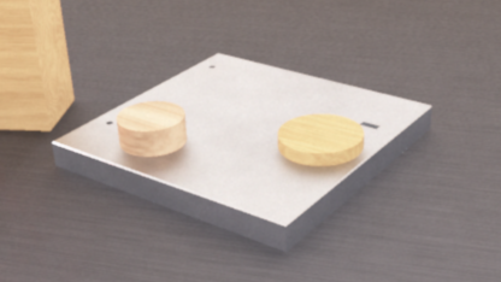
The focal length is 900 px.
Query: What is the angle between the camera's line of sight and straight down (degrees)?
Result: 62
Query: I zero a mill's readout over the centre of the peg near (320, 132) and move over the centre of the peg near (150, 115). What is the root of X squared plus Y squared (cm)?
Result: 9
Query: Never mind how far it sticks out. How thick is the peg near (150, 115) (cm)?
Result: 3
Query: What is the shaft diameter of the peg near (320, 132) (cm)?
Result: 4
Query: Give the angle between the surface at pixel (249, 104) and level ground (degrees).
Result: 0
